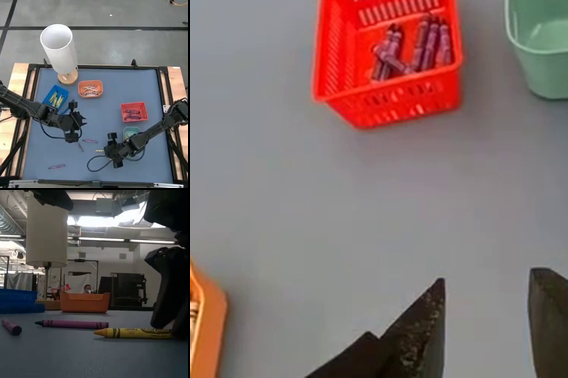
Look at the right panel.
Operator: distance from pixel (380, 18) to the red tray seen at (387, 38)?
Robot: Approximately 3.3 cm
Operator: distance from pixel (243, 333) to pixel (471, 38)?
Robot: Approximately 30.1 cm
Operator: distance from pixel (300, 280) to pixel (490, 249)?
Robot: Approximately 13.8 cm
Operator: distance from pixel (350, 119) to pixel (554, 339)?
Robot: Approximately 32.7 cm
